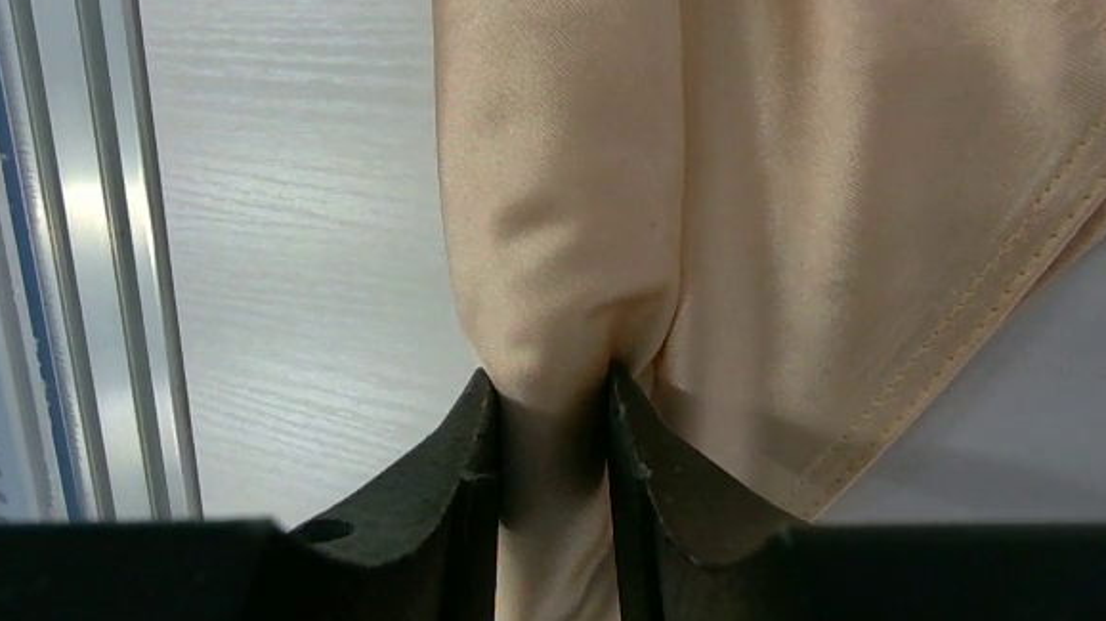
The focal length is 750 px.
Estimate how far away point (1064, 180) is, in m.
0.105
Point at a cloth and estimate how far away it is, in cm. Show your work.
Location: (717, 42)
Opposite edges: (457, 293), (1077, 255)
Size in pixels = √((1077 - 457)² + (293 - 255)²) = 621 px
Physical size ≈ 9.6 cm
Depth = focal length × physical size / size in pixels = 750 × 9.6 / 621 = 11.6 cm
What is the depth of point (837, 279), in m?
0.120
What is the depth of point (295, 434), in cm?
19.6
